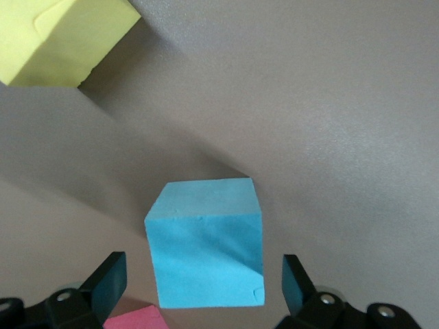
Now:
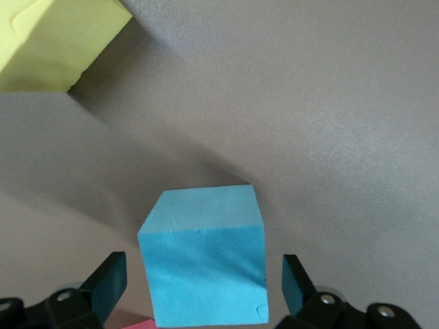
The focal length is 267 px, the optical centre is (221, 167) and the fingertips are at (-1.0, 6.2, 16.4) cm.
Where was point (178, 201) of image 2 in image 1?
[181, 191]
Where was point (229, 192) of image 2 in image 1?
[229, 184]
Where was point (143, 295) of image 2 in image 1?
[147, 280]
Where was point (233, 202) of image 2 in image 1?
[233, 193]
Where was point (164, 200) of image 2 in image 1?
[168, 190]
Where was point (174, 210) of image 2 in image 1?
[178, 200]
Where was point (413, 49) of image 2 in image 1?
[404, 52]
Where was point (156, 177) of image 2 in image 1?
[160, 169]
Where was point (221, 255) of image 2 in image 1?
[221, 241]
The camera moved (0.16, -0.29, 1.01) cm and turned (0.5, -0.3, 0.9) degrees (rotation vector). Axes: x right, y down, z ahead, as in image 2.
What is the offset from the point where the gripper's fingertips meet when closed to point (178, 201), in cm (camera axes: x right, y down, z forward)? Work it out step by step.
Same point in image 1: (181, 191)
Lens distortion: small
Corrected for the turn = (181, 191) rotated by (-0.5, 0.3, -0.9) degrees = (183, 194)
Disparity in y = 194 - 201 = -7 px, too small to triangulate
Depth ≈ 16.2 cm
Right of the camera = (x - centre x) × depth / focal length = (178 - 221) × 16.2 / 267 = -2.6 cm
Down from the camera = (y - centre y) × depth / focal length = (201 - 167) × 16.2 / 267 = 2.1 cm
Offset = (right, down, depth) - fingertips = (-2.6, 2.1, 16.2) - (-1.0, 6.2, 16.4) = (-1.6, -4.1, -0.2) cm
Between the fingers? no
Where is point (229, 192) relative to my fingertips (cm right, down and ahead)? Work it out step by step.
Same point in image 1: (229, 184)
Lens distortion: small
Corrected for the turn = (229, 184) rotated by (-0.5, 0.3, -0.9) degrees = (231, 186)
Disparity in y = 186 - 192 = -6 px, too small to triangulate
Depth ≈ 16.8 cm
Right of the camera = (x - centre x) × depth / focal length = (229 - 221) × 16.8 / 267 = 0.5 cm
Down from the camera = (y - centre y) × depth / focal length = (192 - 167) × 16.8 / 267 = 1.6 cm
Offset = (right, down, depth) - fingertips = (0.5, 1.6, 16.8) - (-1.0, 6.2, 16.4) = (1.5, -4.6, 0.4) cm
Between the fingers? no
